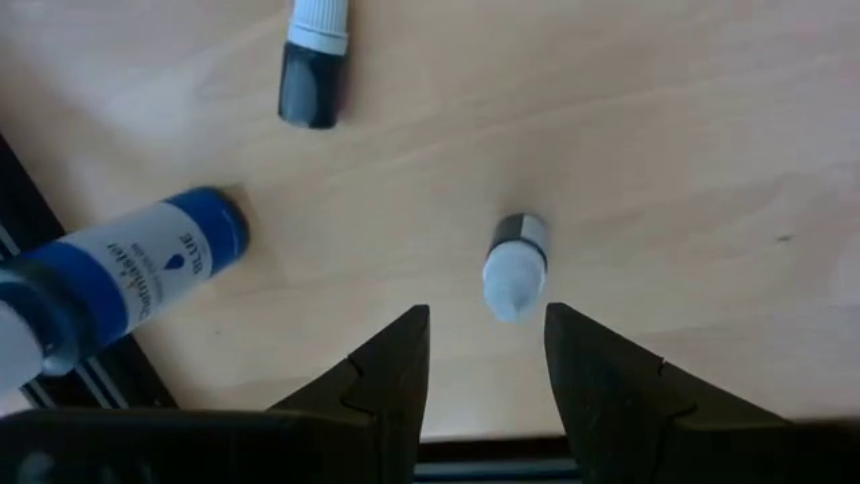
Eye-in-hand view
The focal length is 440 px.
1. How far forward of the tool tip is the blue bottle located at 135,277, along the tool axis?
The fingertips would draw even with the blue bottle located at 135,277 after a forward move of 2 cm.
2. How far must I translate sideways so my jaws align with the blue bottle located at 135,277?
The lateral shift required before the jaws line up with the blue bottle located at 135,277 is 10 cm to the left.
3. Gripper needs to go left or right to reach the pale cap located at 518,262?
To center on the pale cap located at 518,262, the arm must translate right.
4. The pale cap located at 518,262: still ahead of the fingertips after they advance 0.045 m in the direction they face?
No.
